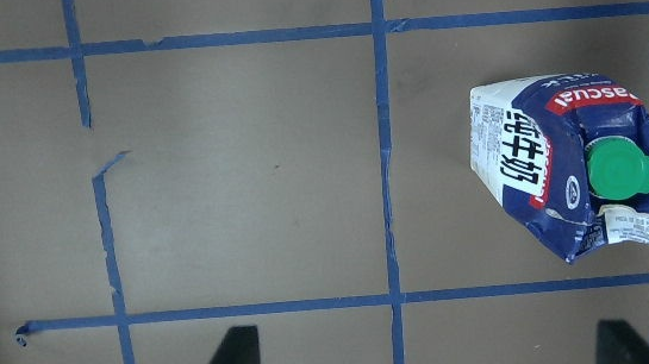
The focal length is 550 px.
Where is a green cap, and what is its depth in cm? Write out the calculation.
Pixel: (621, 171)
Opposite edges: (622, 137), (622, 199)
Size in pixels = 199 - 137 = 62 px
Real size ~ 3.1 cm
Distance = focal length * real size / size in pixels = 550 * 3.1 / 62 = 27.5 cm
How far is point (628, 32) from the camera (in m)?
0.455
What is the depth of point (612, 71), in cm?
46.1
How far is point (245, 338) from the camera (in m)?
0.136
